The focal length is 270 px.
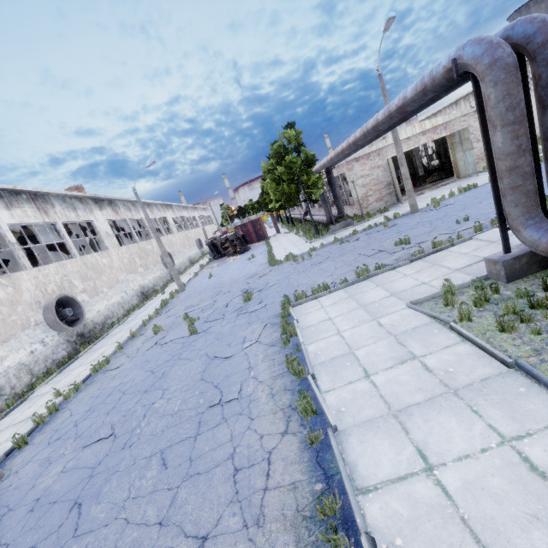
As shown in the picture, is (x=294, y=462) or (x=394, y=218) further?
(x=394, y=218)

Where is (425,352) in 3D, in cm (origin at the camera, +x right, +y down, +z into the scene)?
(300, 155, 541)

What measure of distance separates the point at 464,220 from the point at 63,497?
15.9m

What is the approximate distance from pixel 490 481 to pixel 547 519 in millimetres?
489

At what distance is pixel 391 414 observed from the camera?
436 centimetres

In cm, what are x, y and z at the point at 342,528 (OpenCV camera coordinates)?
(79, 292, 314)

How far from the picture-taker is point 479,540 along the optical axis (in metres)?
2.68

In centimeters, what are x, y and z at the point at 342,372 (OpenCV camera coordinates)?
(144, 207, 579)

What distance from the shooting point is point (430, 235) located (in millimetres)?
12273

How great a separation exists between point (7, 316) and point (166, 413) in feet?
38.5

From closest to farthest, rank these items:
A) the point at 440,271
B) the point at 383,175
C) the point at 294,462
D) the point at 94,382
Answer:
the point at 294,462, the point at 440,271, the point at 94,382, the point at 383,175

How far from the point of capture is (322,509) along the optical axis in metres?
3.25

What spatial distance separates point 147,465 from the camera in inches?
210

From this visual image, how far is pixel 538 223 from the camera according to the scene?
5578 mm

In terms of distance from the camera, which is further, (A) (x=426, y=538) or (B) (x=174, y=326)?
(B) (x=174, y=326)

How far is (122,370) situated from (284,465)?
8977mm

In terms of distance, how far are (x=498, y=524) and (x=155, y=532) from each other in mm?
4358

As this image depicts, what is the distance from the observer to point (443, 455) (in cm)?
352

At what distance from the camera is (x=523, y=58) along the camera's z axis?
5750 mm

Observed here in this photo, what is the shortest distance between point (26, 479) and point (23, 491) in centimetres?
45

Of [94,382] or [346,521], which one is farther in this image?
[94,382]

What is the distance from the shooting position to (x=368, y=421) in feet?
14.3

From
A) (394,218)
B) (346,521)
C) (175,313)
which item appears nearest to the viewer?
(346,521)
